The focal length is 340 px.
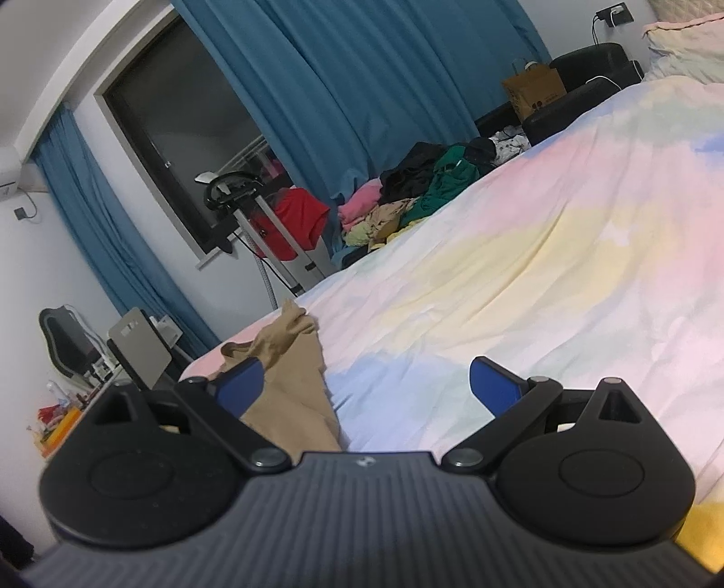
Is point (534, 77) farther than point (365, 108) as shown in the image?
No

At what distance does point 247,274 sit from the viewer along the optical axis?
193.3 centimetres

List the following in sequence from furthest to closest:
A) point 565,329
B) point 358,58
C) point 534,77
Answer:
point 358,58 > point 534,77 > point 565,329

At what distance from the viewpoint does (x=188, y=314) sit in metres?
1.98

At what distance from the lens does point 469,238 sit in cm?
52.8

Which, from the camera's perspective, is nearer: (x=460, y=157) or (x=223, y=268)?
(x=460, y=157)

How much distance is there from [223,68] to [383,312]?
5.398 ft

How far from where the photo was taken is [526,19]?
1.34 metres

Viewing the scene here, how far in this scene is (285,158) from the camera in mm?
1552

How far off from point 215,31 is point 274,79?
19.70 inches

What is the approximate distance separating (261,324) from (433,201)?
0.80 m

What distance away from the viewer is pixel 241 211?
3.954 ft

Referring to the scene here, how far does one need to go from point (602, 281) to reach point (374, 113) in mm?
1579

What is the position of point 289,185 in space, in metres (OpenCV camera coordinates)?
(-0.426, -0.527, 1.725)

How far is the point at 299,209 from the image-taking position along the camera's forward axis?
1.41 metres

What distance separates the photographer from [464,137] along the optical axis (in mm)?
1623

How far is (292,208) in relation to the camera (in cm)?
140.5

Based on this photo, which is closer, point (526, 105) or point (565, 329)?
point (565, 329)

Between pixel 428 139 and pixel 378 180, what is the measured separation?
14.95 inches

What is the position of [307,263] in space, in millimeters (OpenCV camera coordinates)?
(-271, -84, 1482)

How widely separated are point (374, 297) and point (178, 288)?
6.240ft

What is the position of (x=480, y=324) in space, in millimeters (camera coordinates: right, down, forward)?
(125, 46, 357)

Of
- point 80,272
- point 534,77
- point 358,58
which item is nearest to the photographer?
point 534,77
